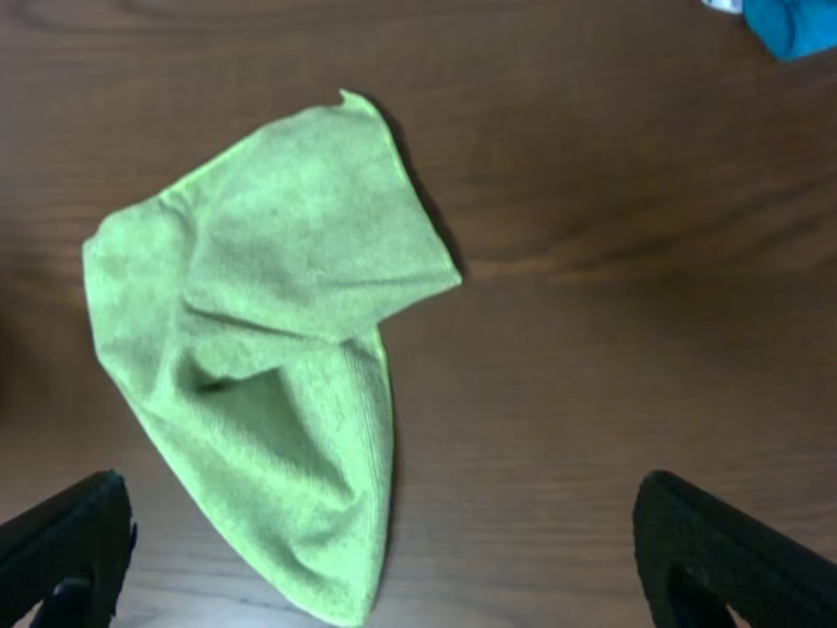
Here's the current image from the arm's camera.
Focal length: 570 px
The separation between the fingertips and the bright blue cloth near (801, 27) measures 38cm.
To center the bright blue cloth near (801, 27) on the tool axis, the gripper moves 24cm to the right and 9cm up.
